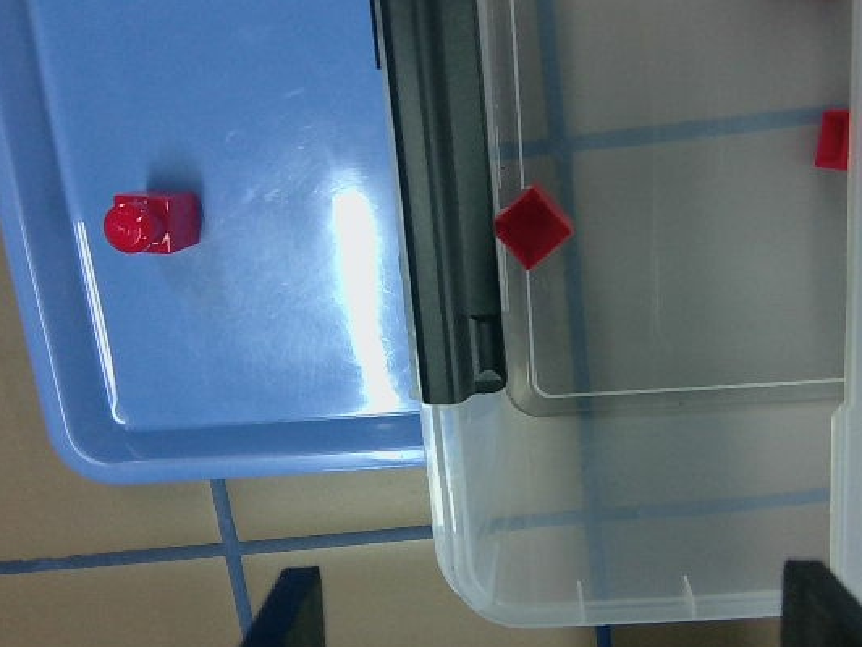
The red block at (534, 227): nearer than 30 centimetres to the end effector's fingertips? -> yes
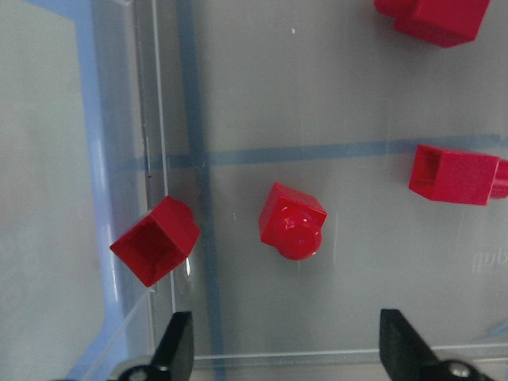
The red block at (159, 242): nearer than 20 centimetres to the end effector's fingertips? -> yes
